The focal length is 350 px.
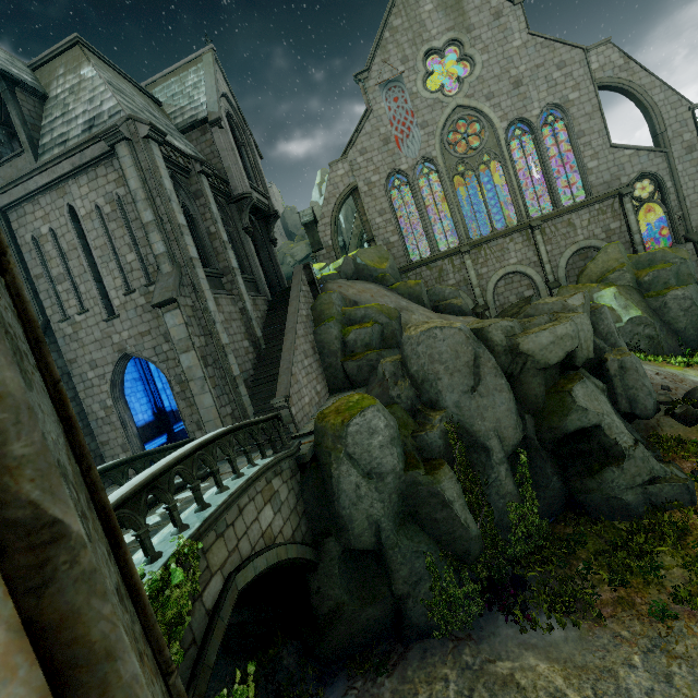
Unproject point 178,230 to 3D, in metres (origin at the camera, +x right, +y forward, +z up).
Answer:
(-6.29, 12.86, 4.36)

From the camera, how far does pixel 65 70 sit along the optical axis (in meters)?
15.0

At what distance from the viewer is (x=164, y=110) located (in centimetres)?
2002

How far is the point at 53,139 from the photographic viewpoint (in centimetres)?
1363

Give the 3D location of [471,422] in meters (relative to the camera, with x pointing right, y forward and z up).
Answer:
(4.19, 11.92, -2.51)

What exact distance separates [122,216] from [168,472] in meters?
11.6

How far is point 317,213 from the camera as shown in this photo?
50.2m

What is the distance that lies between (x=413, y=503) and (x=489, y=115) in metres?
26.3

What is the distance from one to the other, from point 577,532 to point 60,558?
15.0 m

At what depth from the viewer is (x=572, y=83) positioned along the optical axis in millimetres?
23312

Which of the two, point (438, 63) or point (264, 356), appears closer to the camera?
point (264, 356)

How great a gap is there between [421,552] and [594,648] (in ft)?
14.6

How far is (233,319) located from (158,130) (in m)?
7.45

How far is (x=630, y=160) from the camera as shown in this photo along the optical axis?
23281 millimetres

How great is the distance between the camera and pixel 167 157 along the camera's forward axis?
1428 centimetres

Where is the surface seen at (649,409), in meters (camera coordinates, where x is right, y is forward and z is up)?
(11.93, 13.86, -2.40)

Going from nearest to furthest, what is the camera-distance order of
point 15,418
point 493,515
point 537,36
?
point 15,418
point 493,515
point 537,36

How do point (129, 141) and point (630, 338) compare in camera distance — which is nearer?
point (129, 141)

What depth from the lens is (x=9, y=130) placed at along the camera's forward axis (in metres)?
15.3

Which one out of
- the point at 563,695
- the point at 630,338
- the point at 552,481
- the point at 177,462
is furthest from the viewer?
the point at 630,338

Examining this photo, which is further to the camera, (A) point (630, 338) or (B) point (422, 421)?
(A) point (630, 338)

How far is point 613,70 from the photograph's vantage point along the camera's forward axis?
895 inches

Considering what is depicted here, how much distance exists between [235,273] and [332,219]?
1324 cm
